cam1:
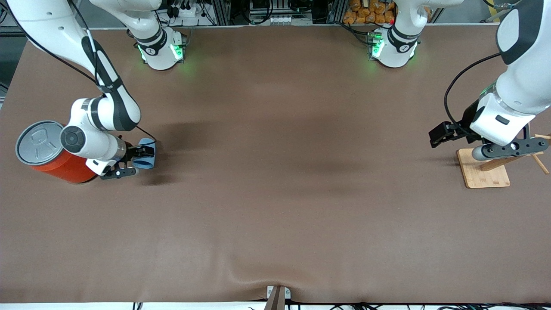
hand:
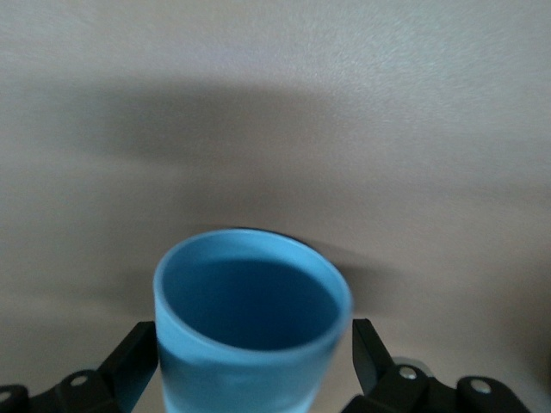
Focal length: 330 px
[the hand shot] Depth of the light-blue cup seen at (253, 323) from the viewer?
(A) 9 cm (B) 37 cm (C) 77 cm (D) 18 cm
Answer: D
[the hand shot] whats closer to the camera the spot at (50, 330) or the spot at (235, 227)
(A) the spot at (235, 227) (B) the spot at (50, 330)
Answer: A
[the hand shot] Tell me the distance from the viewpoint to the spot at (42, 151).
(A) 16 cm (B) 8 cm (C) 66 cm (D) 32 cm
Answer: A
